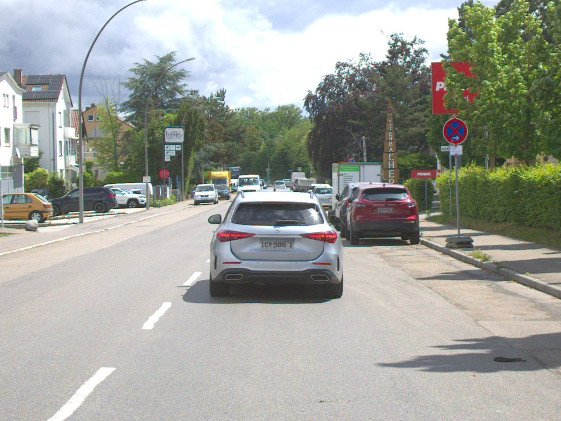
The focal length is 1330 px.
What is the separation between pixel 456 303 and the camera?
17694 millimetres

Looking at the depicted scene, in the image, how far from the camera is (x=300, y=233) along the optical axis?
16.8 m

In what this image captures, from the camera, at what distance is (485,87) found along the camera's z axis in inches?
1757

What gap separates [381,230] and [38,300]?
16.8 meters

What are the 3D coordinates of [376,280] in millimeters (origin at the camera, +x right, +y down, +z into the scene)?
(1565, 1140, 21698)

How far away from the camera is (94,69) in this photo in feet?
193

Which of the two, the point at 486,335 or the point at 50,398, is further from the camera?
the point at 486,335

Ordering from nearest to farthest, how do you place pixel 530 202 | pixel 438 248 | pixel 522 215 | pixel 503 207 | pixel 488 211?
pixel 438 248, pixel 530 202, pixel 522 215, pixel 503 207, pixel 488 211

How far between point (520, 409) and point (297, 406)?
1.56 meters

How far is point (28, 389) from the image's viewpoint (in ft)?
33.6

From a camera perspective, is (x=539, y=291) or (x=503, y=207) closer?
(x=539, y=291)

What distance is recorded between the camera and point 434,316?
1590 cm

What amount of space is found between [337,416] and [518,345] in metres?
4.63

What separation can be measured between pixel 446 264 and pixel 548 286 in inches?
281

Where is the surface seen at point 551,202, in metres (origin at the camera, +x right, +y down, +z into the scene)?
(6.85, -0.21, 33.53)

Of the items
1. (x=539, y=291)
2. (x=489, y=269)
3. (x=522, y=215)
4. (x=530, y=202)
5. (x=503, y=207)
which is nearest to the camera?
(x=539, y=291)

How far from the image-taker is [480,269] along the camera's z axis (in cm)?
2480

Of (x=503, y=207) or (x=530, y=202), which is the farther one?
(x=503, y=207)

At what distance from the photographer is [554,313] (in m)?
16.1

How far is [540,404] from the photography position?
945 centimetres

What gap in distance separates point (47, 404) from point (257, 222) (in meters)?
7.83

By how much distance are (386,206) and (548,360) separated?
22.5 meters

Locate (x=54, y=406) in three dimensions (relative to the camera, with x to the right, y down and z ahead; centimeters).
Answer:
(-155, 134, 916)
